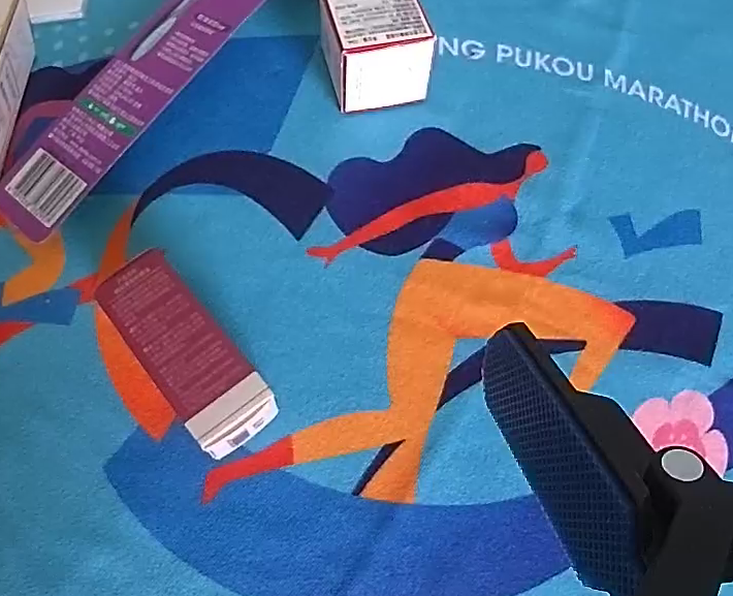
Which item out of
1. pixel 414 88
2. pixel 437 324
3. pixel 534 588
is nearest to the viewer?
pixel 534 588

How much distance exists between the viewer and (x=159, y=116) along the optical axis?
0.864 ft

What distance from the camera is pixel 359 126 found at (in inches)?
10.53

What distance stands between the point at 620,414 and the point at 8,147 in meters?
0.273

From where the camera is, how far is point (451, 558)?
0.208m

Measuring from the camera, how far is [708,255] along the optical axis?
0.833ft

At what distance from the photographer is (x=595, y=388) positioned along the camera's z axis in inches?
9.12

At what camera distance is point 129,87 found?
0.812ft

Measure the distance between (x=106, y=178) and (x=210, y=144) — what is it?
0.047 metres

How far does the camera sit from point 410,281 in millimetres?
243

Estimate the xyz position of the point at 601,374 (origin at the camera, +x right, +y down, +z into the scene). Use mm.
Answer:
(91, 32, 234)

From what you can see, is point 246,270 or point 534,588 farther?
point 246,270

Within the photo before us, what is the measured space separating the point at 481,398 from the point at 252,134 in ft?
0.475

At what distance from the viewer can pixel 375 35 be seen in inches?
9.24

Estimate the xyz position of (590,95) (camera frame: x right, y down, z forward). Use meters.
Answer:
(0.110, -0.090, 0.281)

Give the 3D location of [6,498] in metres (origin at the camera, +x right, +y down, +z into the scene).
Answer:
(-0.127, 0.081, 0.201)

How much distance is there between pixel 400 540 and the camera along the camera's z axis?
0.687 feet

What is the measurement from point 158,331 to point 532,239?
14.8 centimetres

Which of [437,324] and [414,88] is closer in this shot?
[437,324]

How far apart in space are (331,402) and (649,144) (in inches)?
7.29

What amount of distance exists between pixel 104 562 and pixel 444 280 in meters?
0.162

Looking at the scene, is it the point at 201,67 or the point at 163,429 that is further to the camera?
the point at 201,67

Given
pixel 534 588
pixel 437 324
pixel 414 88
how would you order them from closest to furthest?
pixel 534 588
pixel 437 324
pixel 414 88
